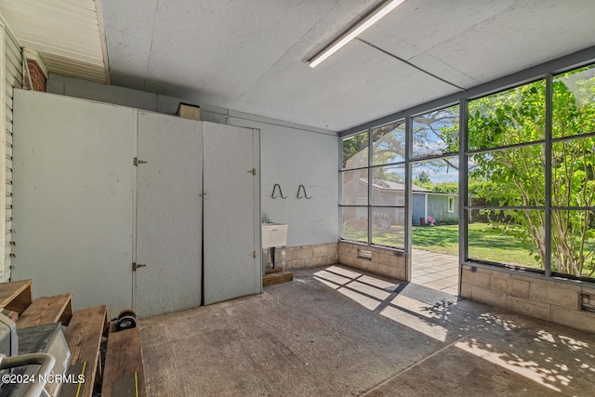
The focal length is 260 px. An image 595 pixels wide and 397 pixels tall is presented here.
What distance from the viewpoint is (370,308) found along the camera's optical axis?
3.45 metres

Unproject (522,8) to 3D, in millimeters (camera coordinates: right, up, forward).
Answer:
(1985, 1670, 2260)

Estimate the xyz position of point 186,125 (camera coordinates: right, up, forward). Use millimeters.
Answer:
(-1468, 958, 3391)

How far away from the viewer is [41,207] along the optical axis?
8.35 ft

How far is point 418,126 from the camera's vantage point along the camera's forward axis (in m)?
4.64

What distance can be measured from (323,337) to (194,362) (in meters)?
1.26

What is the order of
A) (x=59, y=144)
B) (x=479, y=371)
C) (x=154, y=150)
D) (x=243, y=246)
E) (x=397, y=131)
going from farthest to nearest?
(x=397, y=131)
(x=243, y=246)
(x=154, y=150)
(x=59, y=144)
(x=479, y=371)

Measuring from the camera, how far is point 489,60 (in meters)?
3.08

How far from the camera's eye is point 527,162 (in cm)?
345

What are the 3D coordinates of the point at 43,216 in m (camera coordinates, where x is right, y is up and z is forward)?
(-2.53, -0.18, 2.55)

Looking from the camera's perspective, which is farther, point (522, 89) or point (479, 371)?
point (522, 89)

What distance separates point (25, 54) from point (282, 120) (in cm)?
363

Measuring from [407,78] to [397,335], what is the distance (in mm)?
3242

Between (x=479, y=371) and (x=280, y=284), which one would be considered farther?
(x=280, y=284)

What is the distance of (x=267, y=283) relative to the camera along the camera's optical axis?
432cm

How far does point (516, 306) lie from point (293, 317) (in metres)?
2.90

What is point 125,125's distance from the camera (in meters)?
2.98

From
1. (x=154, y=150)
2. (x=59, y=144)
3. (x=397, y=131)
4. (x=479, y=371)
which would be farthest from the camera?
(x=397, y=131)

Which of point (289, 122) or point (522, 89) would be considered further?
point (289, 122)

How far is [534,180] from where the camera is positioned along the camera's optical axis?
11.1 ft

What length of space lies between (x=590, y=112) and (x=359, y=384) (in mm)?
3870

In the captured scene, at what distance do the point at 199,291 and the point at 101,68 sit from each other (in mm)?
3069

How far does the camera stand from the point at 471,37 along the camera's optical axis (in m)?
2.65
